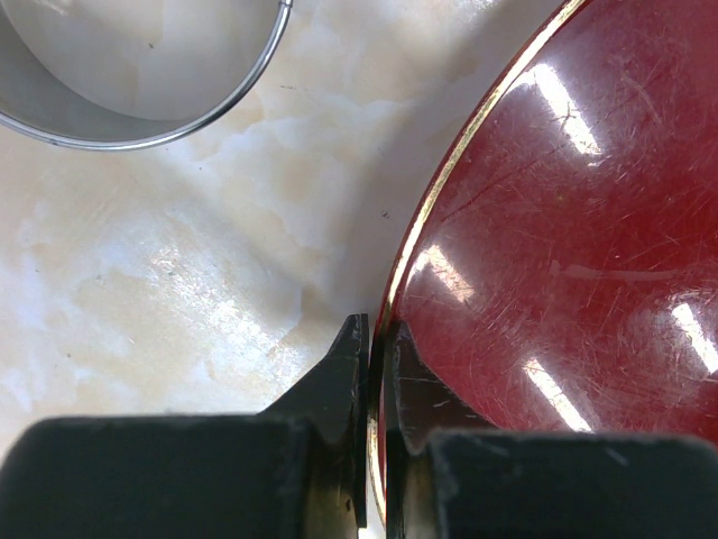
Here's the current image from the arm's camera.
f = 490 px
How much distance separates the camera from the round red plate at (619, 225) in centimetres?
14.3 cm
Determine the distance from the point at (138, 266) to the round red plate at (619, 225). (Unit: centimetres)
14.2 cm
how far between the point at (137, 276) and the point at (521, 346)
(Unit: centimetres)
11.8 cm
